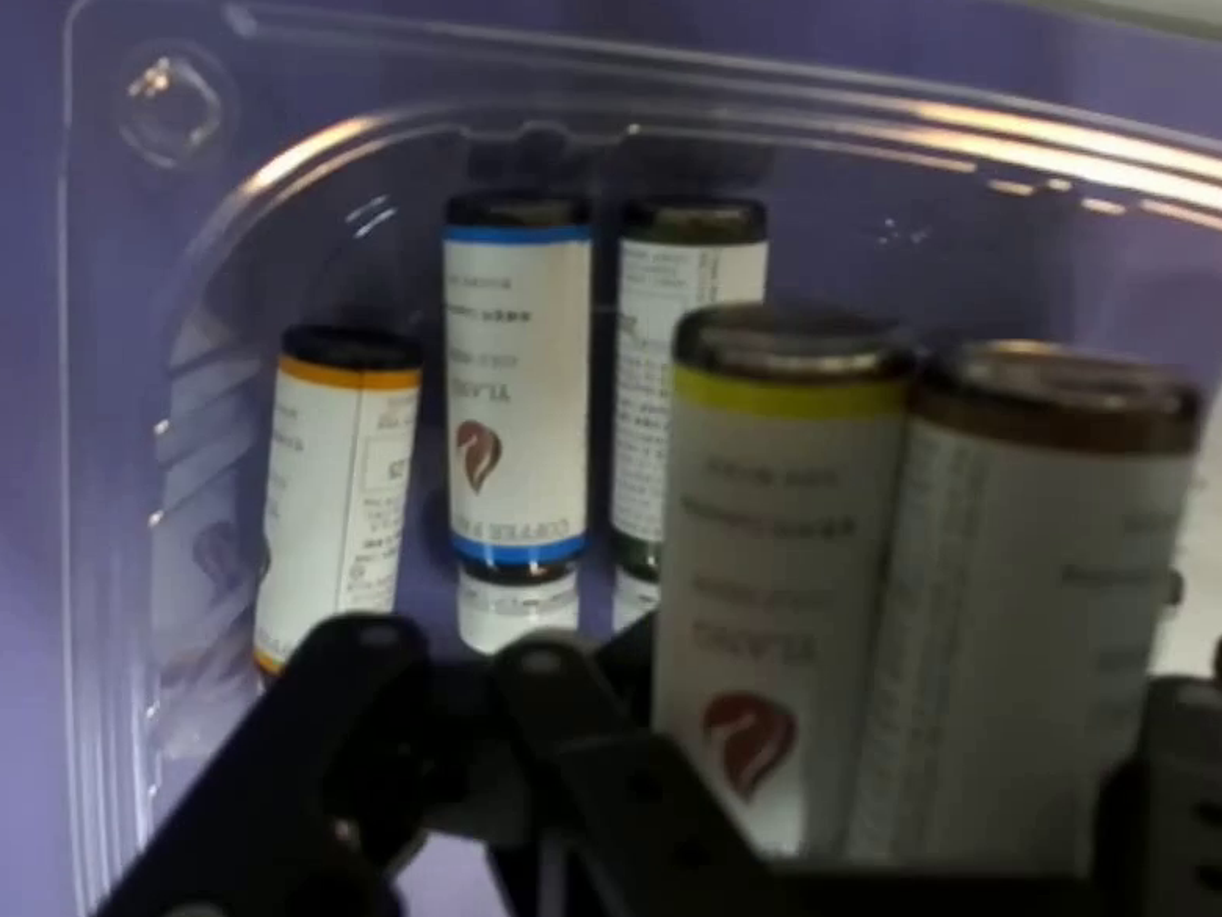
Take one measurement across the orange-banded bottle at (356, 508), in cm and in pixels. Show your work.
Real span ≈ 2.3 cm
Edges: (267, 498), (405, 514)
Span in pixels = sqrt((405 - 267)^2 + (514 - 498)^2) = 139 px
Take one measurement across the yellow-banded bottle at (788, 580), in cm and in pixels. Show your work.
Real span ≈ 2.1 cm
Edges: (663, 565), (879, 592)
Span in pixels = sqrt((879 - 663)^2 + (592 - 565)^2) = 218 px
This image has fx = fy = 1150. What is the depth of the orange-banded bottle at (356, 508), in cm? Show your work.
Depth = focal length * real span / span in pixels = 1150 * 2.3 / 139 = 19.0 cm
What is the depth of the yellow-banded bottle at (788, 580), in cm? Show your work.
Depth = focal length * real span / span in pixels = 1150 * 2.1 / 218 = 11.1 cm
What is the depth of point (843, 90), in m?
0.196
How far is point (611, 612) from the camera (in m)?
0.213
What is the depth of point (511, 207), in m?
0.176
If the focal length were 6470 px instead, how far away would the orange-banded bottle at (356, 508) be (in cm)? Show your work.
Depth = focal length * real span / span in pixels = 6470 * 2.3 / 139 = 107.1 cm
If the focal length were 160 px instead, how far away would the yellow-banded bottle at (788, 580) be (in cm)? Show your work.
Depth = focal length * real span / span in pixels = 160 * 2.1 / 218 = 1.5 cm
